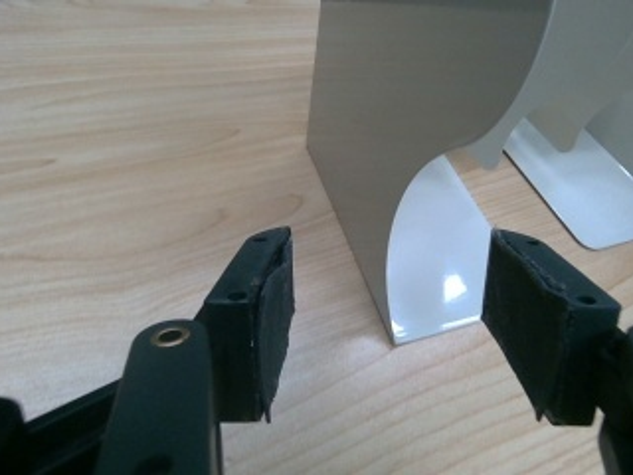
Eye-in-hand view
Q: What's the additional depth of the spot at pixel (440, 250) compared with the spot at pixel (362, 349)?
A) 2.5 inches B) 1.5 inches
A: B
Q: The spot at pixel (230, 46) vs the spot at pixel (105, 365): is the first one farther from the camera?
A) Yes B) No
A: A
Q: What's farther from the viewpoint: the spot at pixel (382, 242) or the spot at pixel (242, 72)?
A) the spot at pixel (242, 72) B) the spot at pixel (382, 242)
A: A
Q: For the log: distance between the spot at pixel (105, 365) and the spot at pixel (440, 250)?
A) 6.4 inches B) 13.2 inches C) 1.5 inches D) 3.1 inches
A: A
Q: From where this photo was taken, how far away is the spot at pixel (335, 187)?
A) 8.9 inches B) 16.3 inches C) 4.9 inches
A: A
